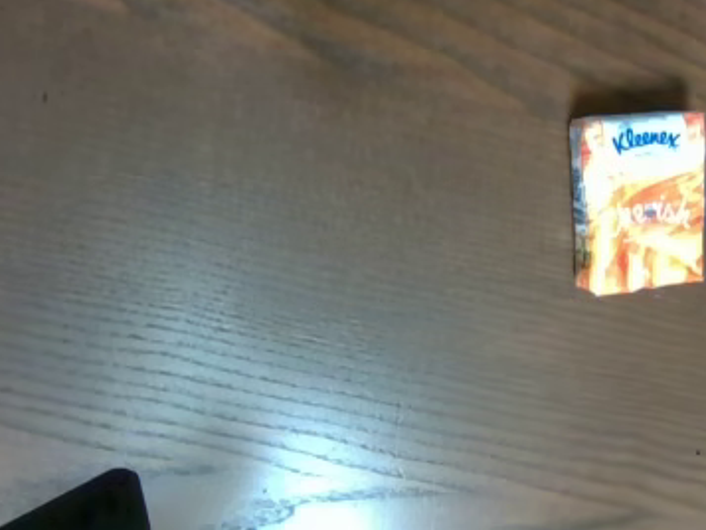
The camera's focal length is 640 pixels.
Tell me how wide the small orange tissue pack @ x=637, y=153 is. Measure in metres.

0.056 m

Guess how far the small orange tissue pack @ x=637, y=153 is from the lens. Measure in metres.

0.261 m

